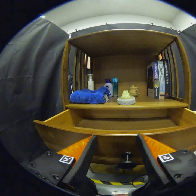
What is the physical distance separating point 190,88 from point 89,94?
449 millimetres

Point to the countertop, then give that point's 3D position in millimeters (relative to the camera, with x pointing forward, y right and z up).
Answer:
(158, 104), at (301, 242, -27)

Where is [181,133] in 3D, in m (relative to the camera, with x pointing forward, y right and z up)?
(0.101, 0.156, -0.079)

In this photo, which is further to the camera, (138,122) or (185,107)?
(138,122)

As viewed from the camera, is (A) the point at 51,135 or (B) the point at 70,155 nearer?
(B) the point at 70,155

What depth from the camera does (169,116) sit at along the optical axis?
37.3 centimetres

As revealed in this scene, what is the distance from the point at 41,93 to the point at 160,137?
3.472 feet

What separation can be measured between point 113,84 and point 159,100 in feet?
1.083

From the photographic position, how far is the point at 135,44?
0.420 metres

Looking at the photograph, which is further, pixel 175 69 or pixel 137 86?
pixel 137 86

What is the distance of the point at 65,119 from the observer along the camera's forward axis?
1.187ft

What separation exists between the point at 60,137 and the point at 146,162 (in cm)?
18.5

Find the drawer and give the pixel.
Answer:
(125, 128)

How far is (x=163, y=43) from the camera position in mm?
315

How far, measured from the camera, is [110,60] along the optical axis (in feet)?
2.169

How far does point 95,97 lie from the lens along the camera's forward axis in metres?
0.386

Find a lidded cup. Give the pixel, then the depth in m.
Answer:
(133,90), 0.551 m

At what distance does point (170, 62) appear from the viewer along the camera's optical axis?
0.346 metres

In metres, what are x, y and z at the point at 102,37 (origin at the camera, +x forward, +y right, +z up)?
(0.365, 0.002, 0.369)

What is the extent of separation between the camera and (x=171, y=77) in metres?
0.362
